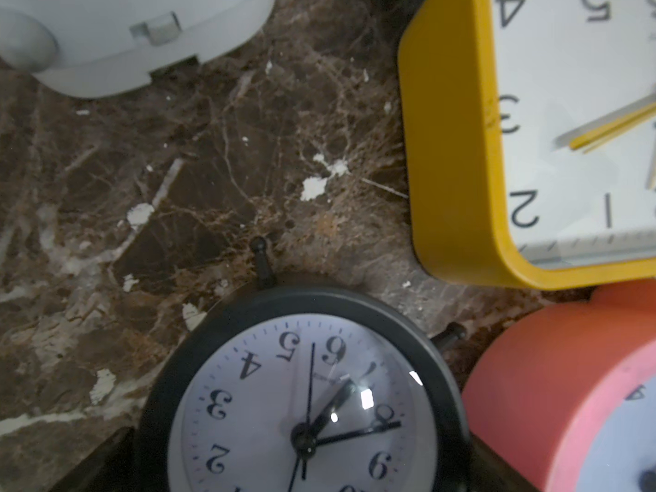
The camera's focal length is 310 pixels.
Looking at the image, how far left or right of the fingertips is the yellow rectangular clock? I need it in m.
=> Right by 0.084 meters
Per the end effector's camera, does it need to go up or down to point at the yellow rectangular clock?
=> Up
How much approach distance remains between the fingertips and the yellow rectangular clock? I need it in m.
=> Roughly 0.043 meters
